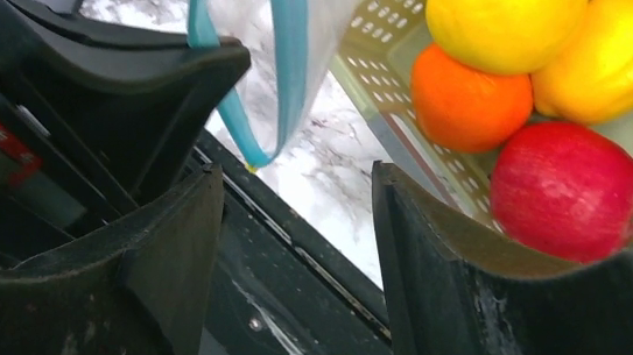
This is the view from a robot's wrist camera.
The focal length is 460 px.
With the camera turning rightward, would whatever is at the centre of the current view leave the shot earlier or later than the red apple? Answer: earlier
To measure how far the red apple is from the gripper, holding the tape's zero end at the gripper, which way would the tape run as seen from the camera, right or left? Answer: right
